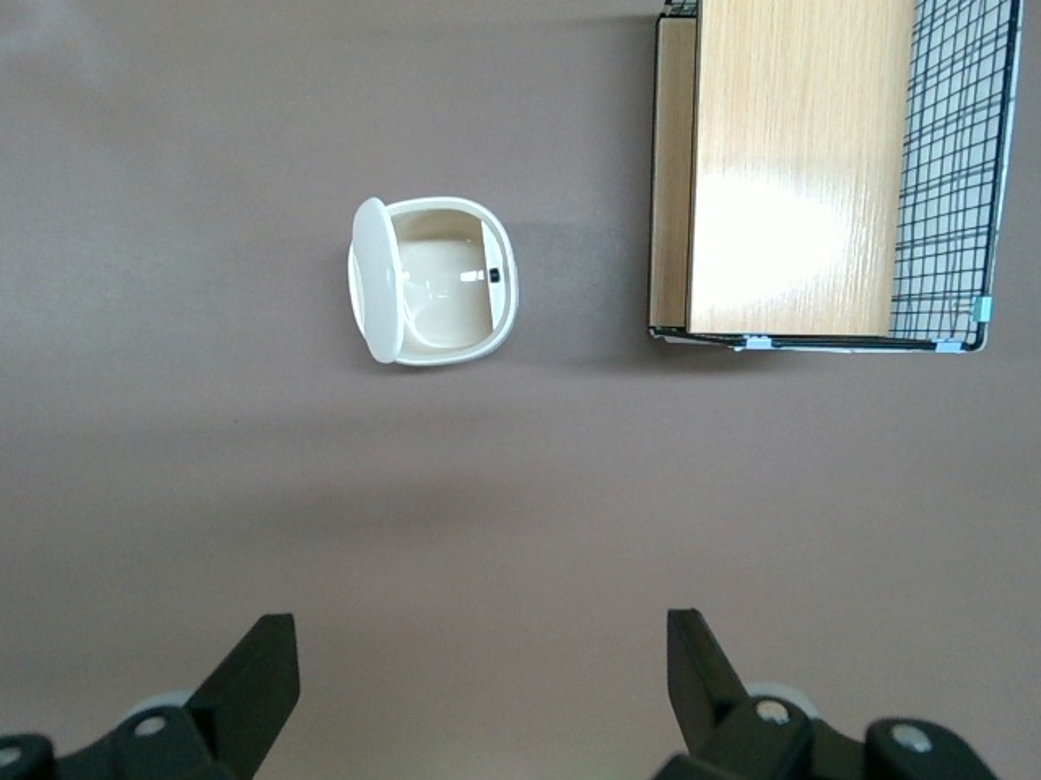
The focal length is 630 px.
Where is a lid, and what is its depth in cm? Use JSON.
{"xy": [384, 325], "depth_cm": 46.2}
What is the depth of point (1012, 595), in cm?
67.4
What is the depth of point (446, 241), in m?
0.61
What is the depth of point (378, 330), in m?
0.47
